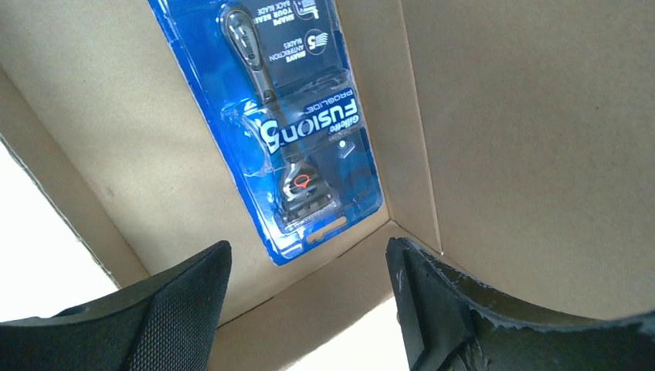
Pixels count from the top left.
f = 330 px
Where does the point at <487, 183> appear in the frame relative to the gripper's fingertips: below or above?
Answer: above
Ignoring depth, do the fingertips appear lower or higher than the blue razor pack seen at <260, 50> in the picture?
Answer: lower
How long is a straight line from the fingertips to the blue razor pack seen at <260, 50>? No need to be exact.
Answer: 117 millimetres
